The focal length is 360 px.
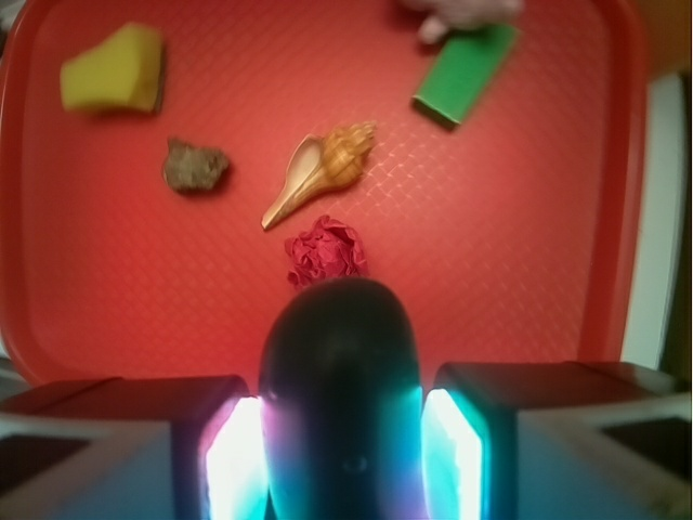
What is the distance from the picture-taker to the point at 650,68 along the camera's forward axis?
0.559 ft

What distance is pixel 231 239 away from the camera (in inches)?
8.79

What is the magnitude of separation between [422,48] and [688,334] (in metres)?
0.237

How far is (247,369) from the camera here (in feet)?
0.768

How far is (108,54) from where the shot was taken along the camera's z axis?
19.3 cm

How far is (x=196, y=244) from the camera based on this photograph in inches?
8.88

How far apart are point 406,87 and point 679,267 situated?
0.201m

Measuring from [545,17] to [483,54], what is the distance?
0.051 metres

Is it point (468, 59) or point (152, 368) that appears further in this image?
point (152, 368)

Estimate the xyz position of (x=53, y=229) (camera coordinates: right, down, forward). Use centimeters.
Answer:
(-18.9, -2.5, 23.3)

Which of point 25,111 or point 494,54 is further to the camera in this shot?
point 25,111

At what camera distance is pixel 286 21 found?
0.665 ft

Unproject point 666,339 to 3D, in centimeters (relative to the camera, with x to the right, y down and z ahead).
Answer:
(21.4, 4.7, 20.5)

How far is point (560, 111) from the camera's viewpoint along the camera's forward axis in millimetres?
195

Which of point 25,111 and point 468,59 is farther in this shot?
point 25,111

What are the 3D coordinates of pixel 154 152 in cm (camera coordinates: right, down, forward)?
(-11.0, -7.1, 22.0)

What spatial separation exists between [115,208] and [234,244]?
84mm

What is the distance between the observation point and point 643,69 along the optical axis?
0.559 feet

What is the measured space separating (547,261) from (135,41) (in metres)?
0.271

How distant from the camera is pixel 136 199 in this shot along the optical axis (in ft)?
0.738

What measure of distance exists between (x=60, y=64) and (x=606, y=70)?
341 mm
